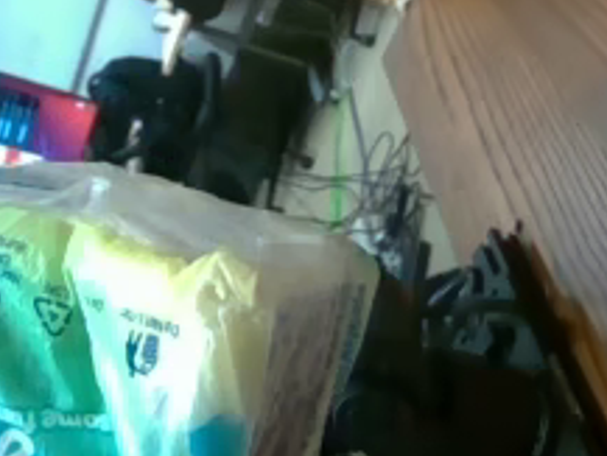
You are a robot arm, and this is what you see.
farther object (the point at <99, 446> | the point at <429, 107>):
The point at <429, 107>.
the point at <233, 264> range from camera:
3.4 inches.
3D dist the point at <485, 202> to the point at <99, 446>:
23.0 inches.
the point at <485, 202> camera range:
26.1 inches.
